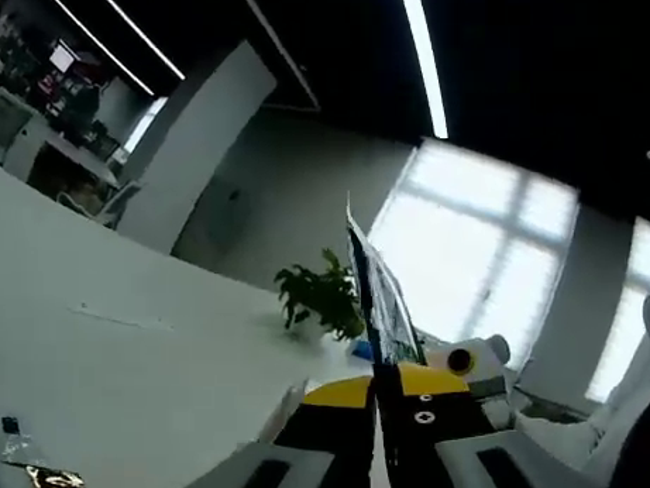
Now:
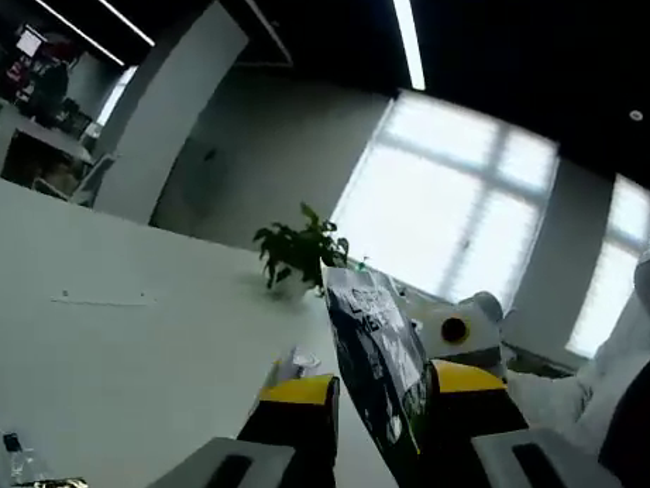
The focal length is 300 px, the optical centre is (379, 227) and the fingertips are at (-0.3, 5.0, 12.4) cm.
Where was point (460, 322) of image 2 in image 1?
[465, 352]
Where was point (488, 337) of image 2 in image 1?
[492, 369]
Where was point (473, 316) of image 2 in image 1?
[478, 349]
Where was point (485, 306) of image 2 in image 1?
[494, 345]
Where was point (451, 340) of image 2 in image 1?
[456, 371]
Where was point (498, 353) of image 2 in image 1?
[502, 386]
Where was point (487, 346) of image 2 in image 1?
[489, 377]
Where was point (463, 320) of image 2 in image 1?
[468, 351]
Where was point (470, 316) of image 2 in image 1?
[476, 349]
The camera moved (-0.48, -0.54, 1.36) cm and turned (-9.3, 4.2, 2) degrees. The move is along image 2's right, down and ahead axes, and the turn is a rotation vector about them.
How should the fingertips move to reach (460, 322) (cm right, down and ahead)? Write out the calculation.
Match in image 1: (465, 352)
Lens distortion: too large to triangulate
Estimated depth ≈ 25.3 cm
Right of the camera ≈ 7.3 cm
Down from the camera ≈ 8.5 cm
Offset = (right, down, depth) - fingertips = (7.3, 8.5, 25.3) - (-0.3, 5.0, 12.4) = (7.6, 3.5, 12.9) cm
Would the fingertips close on that exact spot? no
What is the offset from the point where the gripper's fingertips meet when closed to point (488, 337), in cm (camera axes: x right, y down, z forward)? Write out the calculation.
Match in image 1: (492, 369)
Lens distortion: too large to triangulate
Estimated depth ≈ 23.8 cm
Right of the camera ≈ 9.6 cm
Down from the camera ≈ 9.6 cm
Offset = (right, down, depth) - fingertips = (9.6, 9.6, 23.8) - (-0.3, 5.0, 12.4) = (9.9, 4.6, 11.4) cm
Would the fingertips close on that exact spot? no
